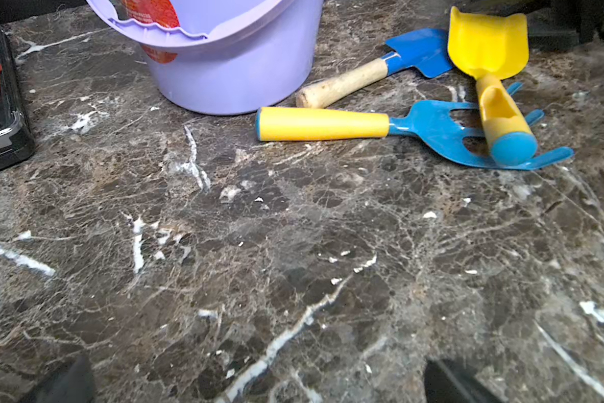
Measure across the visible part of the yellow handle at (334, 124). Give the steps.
Real size ≈ 10.2 cm
Opposite edges: (256, 124), (388, 124)
Size in the image = 388 - 256 = 132 px
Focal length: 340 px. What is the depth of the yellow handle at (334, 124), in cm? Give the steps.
Depth = focal length · real size / size in the image = 340 · 10.2 / 132 = 26.3 cm
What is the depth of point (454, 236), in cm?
21.8
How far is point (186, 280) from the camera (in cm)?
21.0
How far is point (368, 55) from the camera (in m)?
0.352
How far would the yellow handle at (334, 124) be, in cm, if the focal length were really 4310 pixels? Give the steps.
Depth = focal length · real size / size in the image = 4310 · 10.2 / 132 = 333.0 cm
